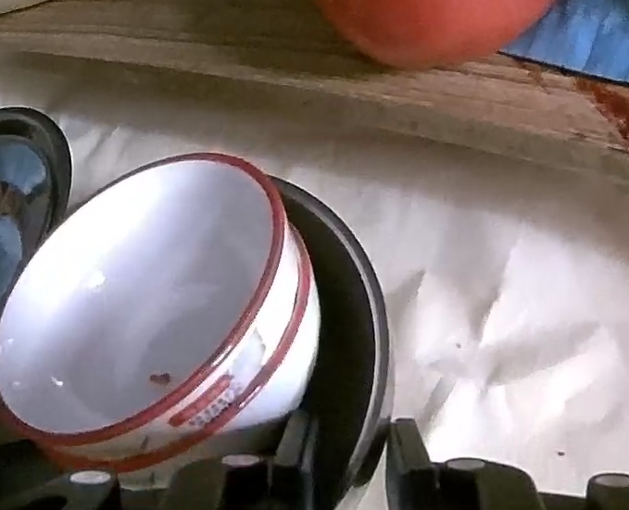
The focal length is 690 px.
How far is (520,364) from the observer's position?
0.581 feet

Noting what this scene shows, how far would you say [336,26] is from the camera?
157 mm

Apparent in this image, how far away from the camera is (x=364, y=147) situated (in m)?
0.227

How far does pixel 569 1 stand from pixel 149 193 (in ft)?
0.375

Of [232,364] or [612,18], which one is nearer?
[232,364]

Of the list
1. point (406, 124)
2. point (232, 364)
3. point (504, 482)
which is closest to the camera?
point (504, 482)

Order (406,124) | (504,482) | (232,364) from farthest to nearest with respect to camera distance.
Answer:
1. (406,124)
2. (232,364)
3. (504,482)

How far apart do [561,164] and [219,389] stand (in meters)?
0.092

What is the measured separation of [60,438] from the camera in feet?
0.377

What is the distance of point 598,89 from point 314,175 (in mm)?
109

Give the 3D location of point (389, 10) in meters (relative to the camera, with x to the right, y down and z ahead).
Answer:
(0.016, -0.054, 0.141)

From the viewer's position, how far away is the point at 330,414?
4.92 inches

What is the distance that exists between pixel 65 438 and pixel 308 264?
0.056 metres

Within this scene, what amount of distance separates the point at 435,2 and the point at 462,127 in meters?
0.033

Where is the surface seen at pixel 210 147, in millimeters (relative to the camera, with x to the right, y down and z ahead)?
(-40, -41, 256)

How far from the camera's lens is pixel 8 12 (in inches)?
11.02

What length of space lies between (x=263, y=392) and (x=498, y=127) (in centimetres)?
8.1

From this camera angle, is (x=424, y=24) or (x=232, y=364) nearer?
(x=232, y=364)

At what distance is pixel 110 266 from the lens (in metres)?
0.155

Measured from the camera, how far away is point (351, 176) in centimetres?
22.4

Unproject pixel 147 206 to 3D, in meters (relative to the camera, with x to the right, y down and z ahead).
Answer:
(-0.040, -0.011, 0.157)

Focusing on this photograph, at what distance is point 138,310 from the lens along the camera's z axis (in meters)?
0.147

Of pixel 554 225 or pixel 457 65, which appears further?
pixel 554 225
